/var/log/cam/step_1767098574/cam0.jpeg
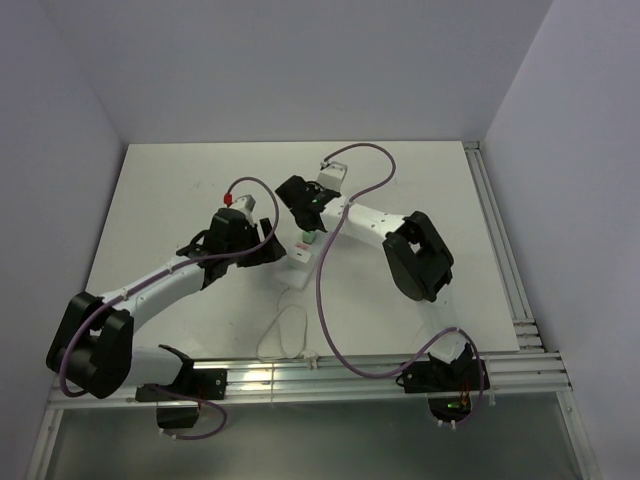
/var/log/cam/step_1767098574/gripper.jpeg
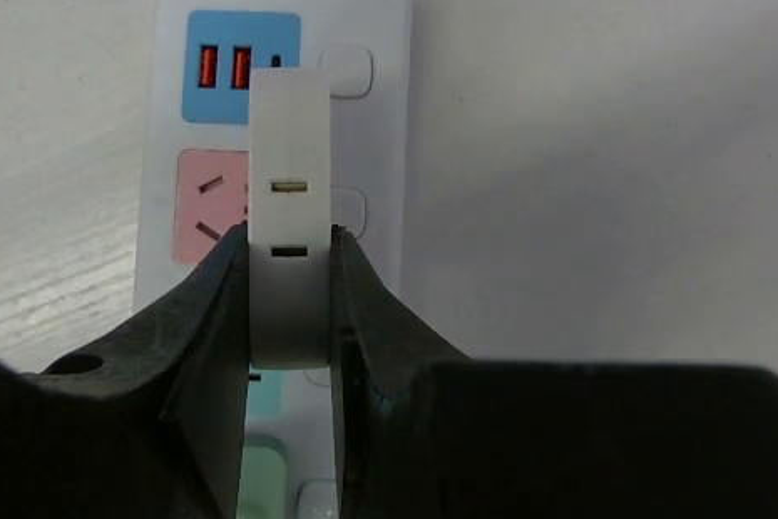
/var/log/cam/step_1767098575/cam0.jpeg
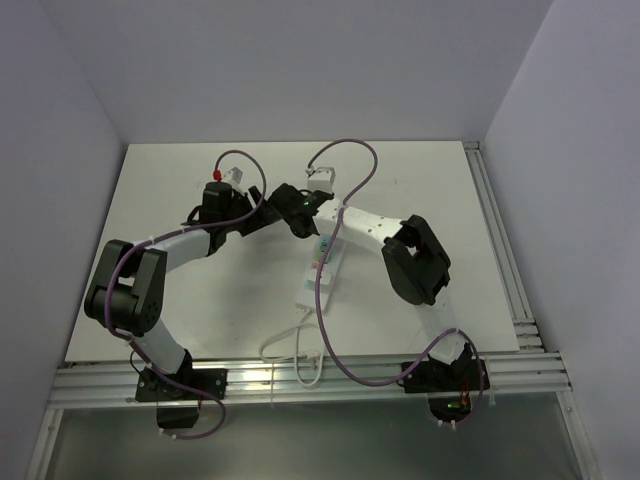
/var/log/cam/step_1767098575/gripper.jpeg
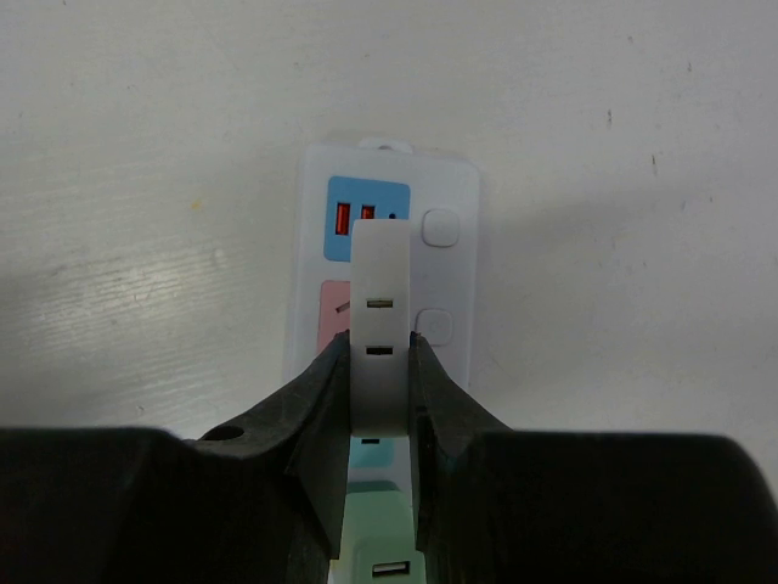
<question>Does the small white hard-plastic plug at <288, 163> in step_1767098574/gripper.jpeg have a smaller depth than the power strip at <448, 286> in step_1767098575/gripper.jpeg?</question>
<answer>Yes</answer>
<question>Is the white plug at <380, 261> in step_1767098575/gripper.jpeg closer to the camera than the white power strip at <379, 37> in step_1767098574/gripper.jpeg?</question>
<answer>Yes</answer>
